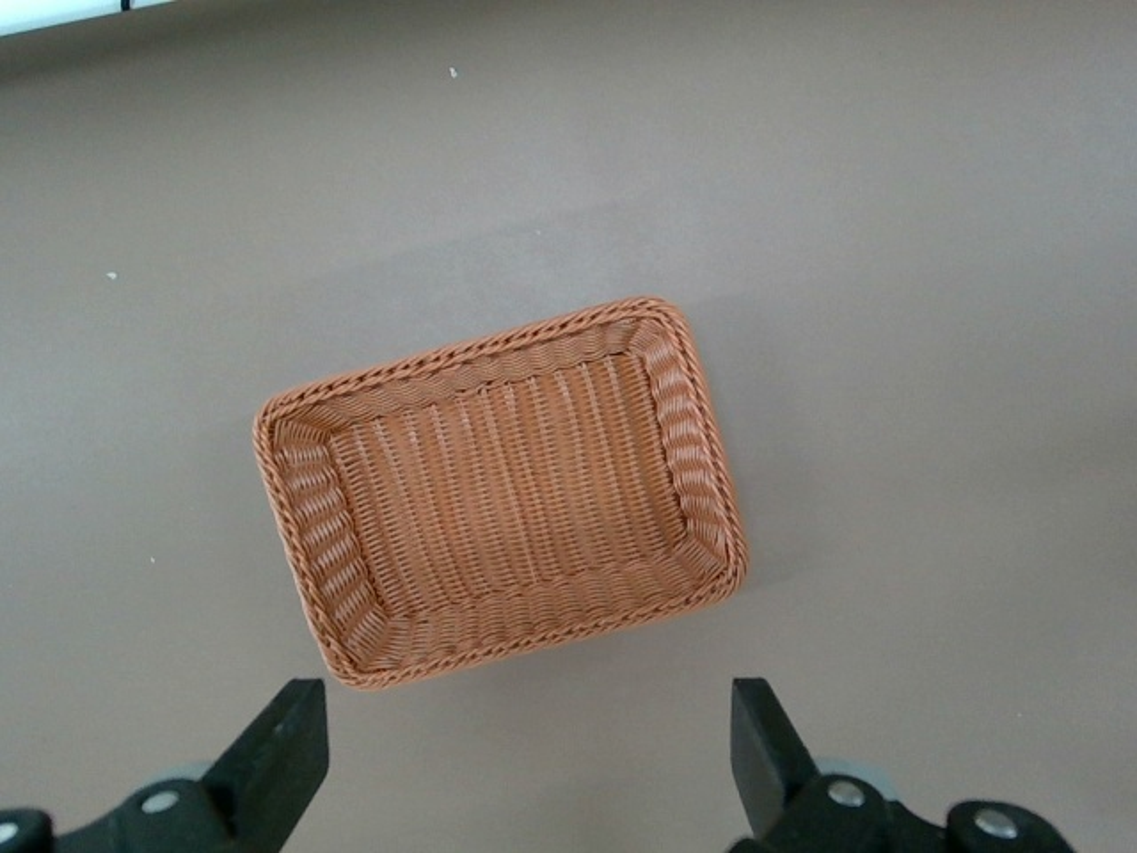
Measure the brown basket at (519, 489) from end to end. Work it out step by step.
Physical size ~ 33.9 cm
Endpoints: (289, 553), (718, 438)
Apparent size = sqrt((718 - 289)**2 + (553 - 438)**2) = 444 px
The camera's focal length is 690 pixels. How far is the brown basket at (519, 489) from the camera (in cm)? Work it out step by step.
Distance from the camera = focal length * physical size / apparent size = 690 * 33.9 / 444 = 52.7 cm
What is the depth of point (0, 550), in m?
0.59
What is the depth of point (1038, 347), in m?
0.57
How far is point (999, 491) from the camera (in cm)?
58.5
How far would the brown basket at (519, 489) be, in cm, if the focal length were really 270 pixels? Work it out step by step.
Distance from the camera = focal length * physical size / apparent size = 270 * 33.9 / 444 = 20.6 cm
